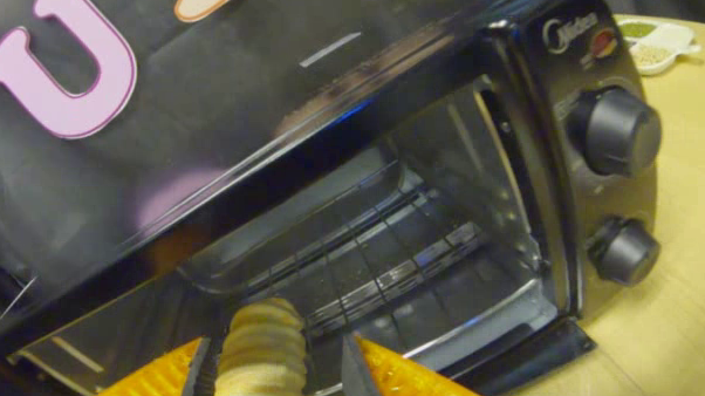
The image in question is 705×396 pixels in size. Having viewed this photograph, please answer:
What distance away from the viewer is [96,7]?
0.443 meters

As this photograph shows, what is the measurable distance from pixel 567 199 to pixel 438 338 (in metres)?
0.136

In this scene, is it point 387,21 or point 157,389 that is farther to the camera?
point 387,21

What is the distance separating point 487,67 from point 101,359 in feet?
0.826

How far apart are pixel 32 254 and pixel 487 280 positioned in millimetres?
866

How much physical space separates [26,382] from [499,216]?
28.2cm

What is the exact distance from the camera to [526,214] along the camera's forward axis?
0.176 m

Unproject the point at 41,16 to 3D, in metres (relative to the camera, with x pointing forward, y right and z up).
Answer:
(0.423, -0.514, 0.367)

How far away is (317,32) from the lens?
0.543 m

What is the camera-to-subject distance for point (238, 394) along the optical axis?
16.1cm

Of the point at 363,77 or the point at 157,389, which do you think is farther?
the point at 363,77

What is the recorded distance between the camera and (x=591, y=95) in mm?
120

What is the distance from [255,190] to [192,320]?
0.753ft

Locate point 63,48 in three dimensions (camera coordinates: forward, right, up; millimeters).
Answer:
(465, -474, 297)

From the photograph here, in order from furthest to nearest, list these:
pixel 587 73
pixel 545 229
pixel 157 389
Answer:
1. pixel 545 229
2. pixel 587 73
3. pixel 157 389

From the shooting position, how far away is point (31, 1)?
1.316ft

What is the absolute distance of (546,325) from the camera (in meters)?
0.192

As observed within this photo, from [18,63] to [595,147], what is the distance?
2.627ft

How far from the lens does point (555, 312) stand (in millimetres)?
194

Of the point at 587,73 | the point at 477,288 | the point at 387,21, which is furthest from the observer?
the point at 387,21

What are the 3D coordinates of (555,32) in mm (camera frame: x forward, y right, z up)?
(106, 73, 63)

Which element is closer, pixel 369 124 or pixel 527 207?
pixel 369 124

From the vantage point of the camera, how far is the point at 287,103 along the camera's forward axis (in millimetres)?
594
